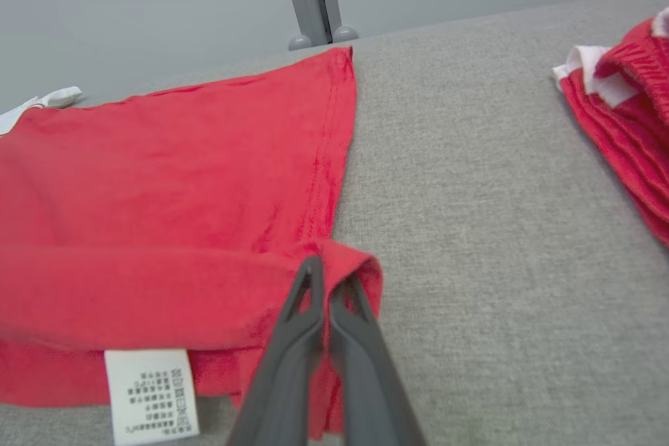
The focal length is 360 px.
open gripper how much for the white care label @ (151, 395)? ~2.5 centimeters
Determine the distance from the white care label @ (151, 395) to the garment @ (84, 208). ~13.6 centimeters
Estimate depth: the garment @ (84, 208). ~19.8 centimeters
Can you tell how far the white care label @ (151, 395) is from the camera? ~11.2 centimeters
